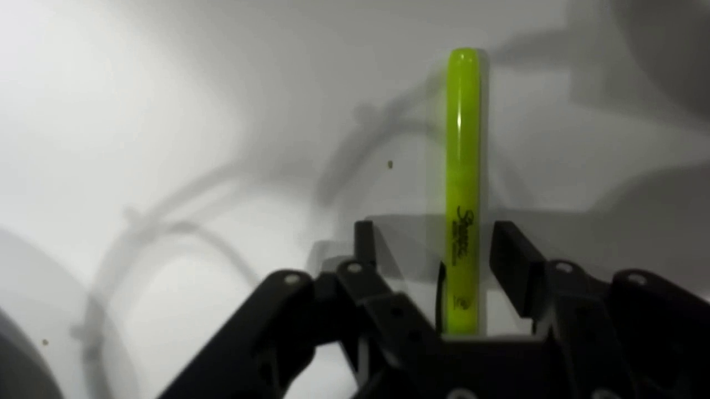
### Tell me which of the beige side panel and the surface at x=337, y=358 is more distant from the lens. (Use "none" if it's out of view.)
none

